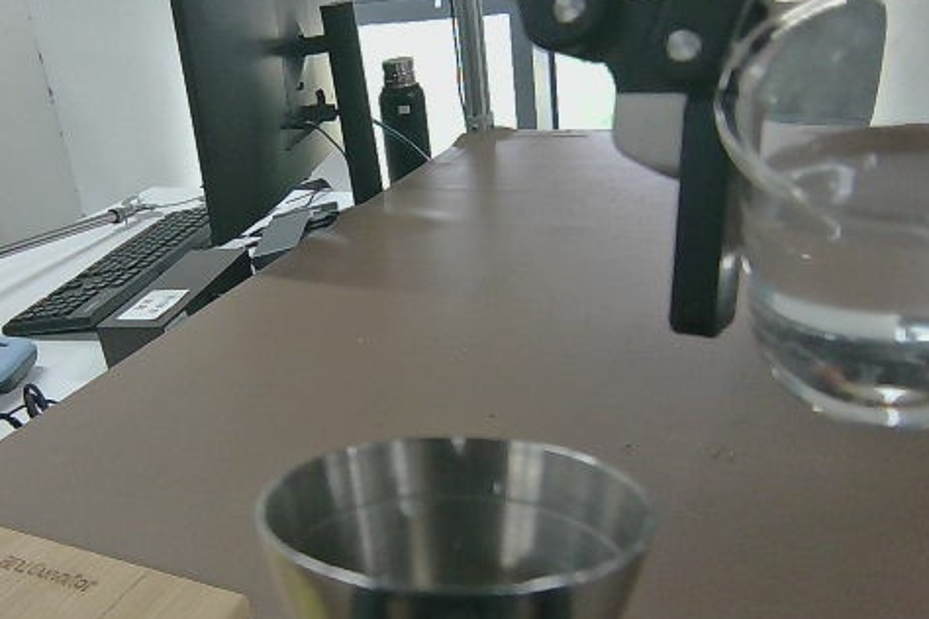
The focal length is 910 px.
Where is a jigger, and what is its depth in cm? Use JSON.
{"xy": [457, 533], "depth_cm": 27.9}
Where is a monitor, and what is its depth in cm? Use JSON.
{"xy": [265, 42], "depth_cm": 103.8}
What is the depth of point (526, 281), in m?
0.835
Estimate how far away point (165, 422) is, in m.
0.677
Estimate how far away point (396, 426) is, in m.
0.628
